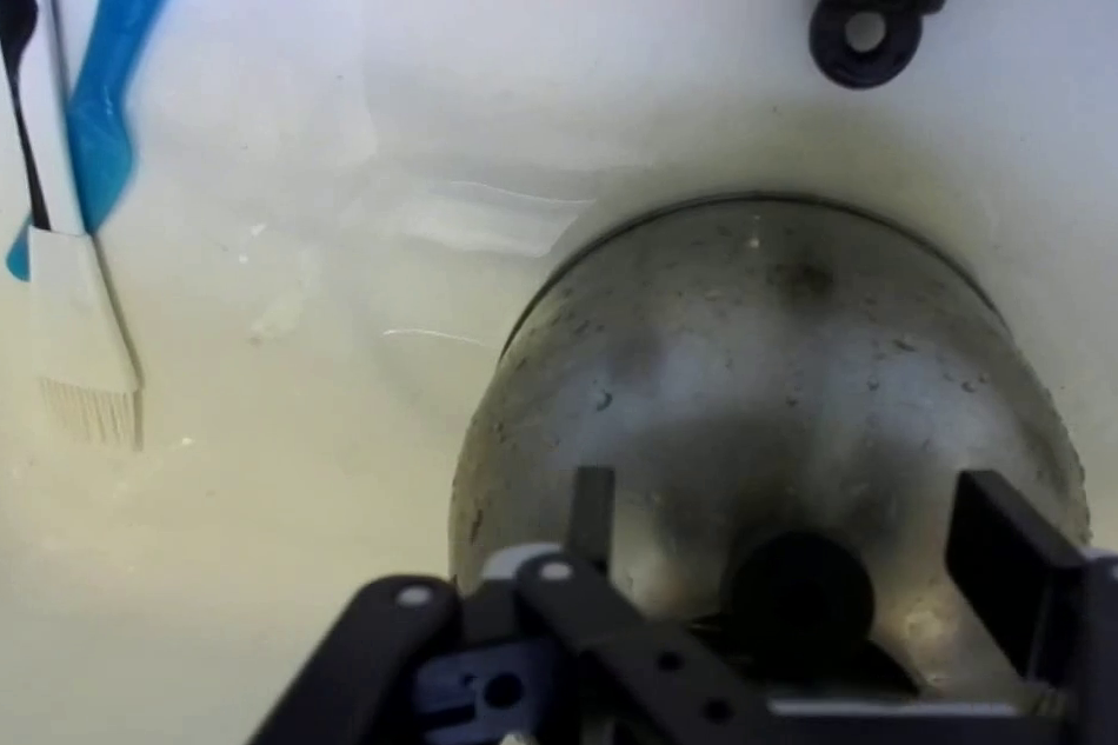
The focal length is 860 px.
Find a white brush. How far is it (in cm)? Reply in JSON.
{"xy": [90, 380], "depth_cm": 32.3}
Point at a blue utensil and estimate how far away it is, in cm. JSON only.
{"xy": [100, 142], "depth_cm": 27.9}
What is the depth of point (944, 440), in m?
0.189
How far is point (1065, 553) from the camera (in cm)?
13.0
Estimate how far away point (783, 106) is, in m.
0.256
